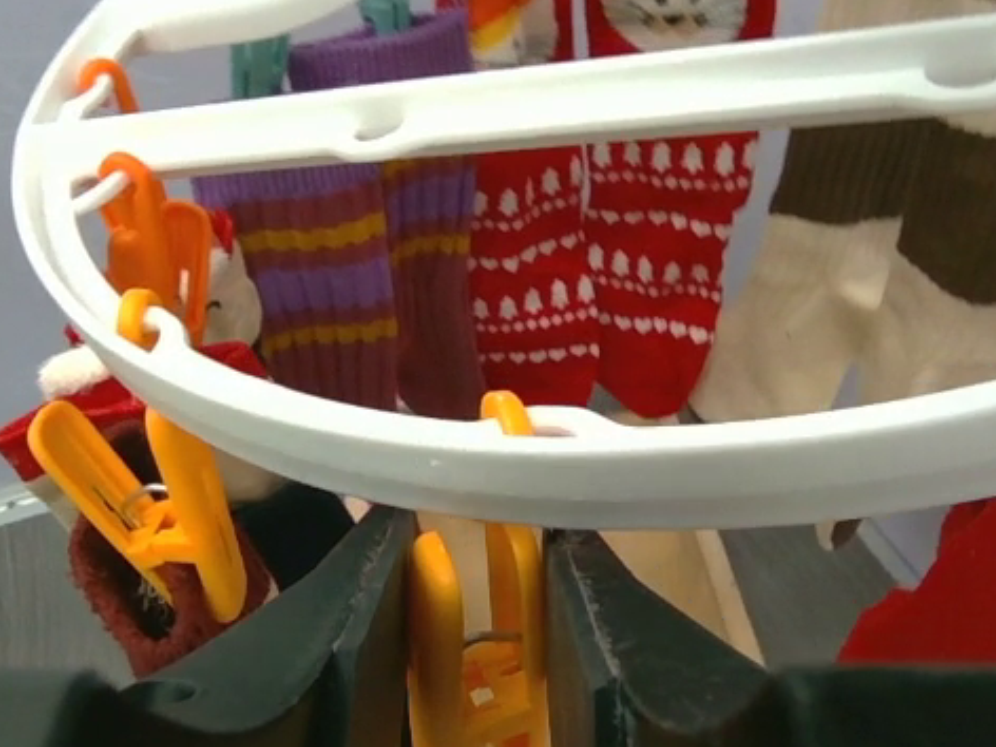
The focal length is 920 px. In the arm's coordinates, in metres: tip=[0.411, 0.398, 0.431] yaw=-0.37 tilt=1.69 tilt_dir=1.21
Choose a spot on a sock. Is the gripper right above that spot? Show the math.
Sock: pixel (667, 1)
Where the gripper would land: (472, 522)
Gap right in the picture ≈ 0.063 m
Gap up in the picture ≈ 0.225 m
Picture right, in the arm's axes = (cos(yaw), sin(yaw)) = (cos(-0.37), sin(-0.37)) = (0.932, -0.362)
Picture up, in the arm's axes = (-sin(yaw), cos(yaw)) = (0.362, 0.932)
Move = gap right · picture right + gap up · picture up = 0.063 · (0.932, -0.362) + 0.225 · (0.362, 0.932) = (0.140, 0.187) m
New position = tip + move = (0.411, 0.398) + (0.140, 0.187) = (0.551, 0.585) m
Length of the move = √(0.140² + 0.187²) = 0.234 m
Lined up (within 0.02 m)? 0.234 ≥ 0.02, so no
